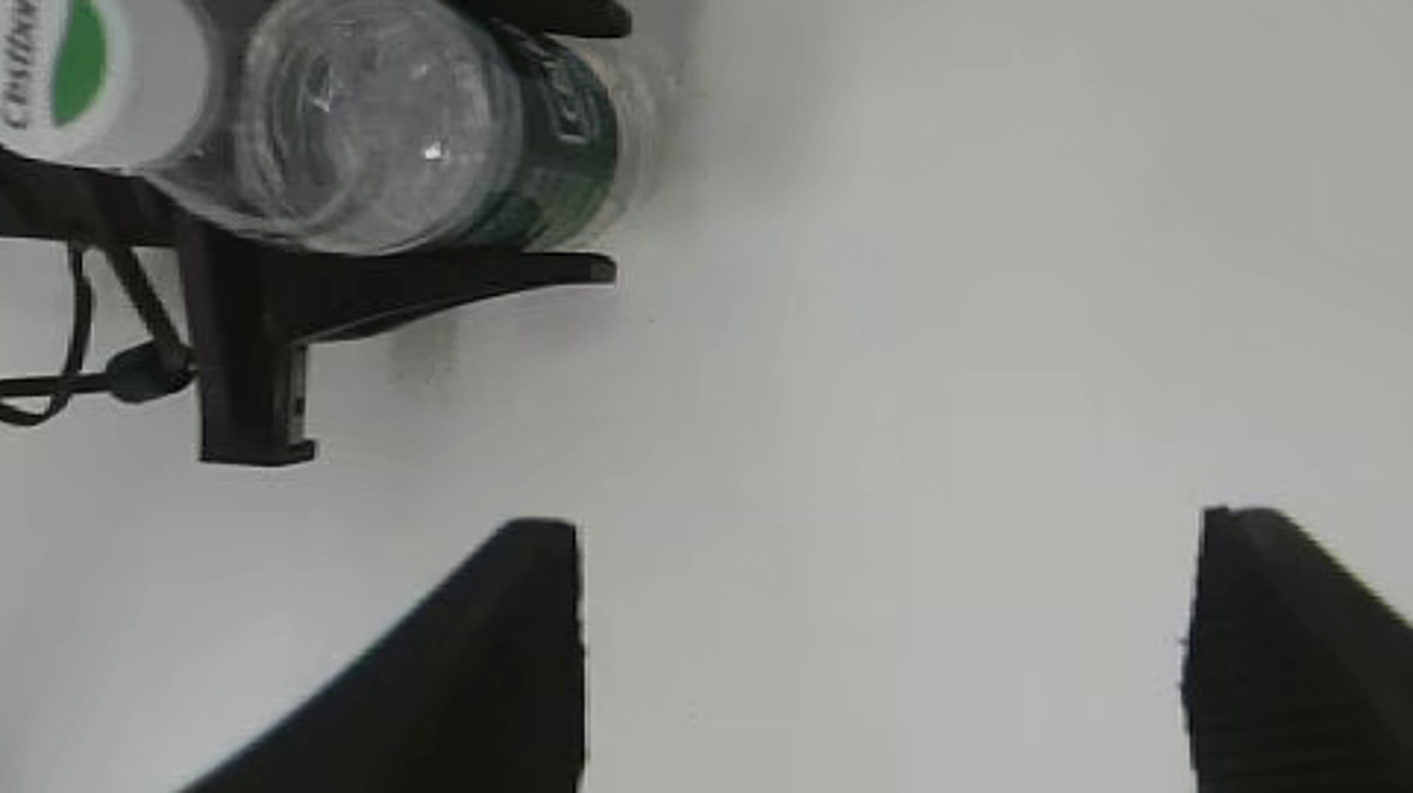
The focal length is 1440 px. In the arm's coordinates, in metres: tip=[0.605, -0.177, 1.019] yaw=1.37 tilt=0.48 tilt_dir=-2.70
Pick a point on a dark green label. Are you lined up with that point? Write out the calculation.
Dark green label: pixel (559, 151)
Where the gripper would land: (1164, 379)
Gap right in the image: about -0.111 m
Gap up in the image: about 0.052 m
Image right, in the arm's axes = (cos(yaw), sin(yaw)) = (cos(1.37), sin(1.37)) = (0.199, 0.980)
Image up, in the arm's axes = (-sin(yaw), cos(yaw)) = (-0.980, 0.199)
Move = gap right * image right + gap up * image up = -0.111 * (0.199, 0.980) + 0.052 * (-0.980, 0.199) = (-0.073, -0.098) m
New position = tip + move = (0.605, -0.177) + (-0.073, -0.098) = (0.532, -0.275) m
Distance to move = sqrt((-0.073)^2 + (-0.098)^2) = 0.122 m
Lined up (within 0.02 m)? 0.122 >= 0.02, so no
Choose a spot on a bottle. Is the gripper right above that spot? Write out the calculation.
Bottle: pixel (400, 133)
Where the gripper would land: (1164, 379)
Gap right in the image: about -0.115 m
Gap up in the image: about 0.052 m
Image right, in the arm's axes = (cos(yaw), sin(yaw)) = (cos(1.37), sin(1.37)) = (0.199, 0.980)
Image up, in the arm's axes = (-sin(yaw), cos(yaw)) = (-0.980, 0.199)
Move = gap right * image right + gap up * image up = -0.115 * (0.199, 0.980) + 0.052 * (-0.980, 0.199) = (-0.074, -0.102) m
New position = tip + move = (0.605, -0.177) + (-0.074, -0.102) = (0.531, -0.279) m
Distance to move = sqrt((-0.074)^2 + (-0.102)^2) = 0.126 m
Lined up (within 0.02 m)? 0.126 >= 0.02, so no
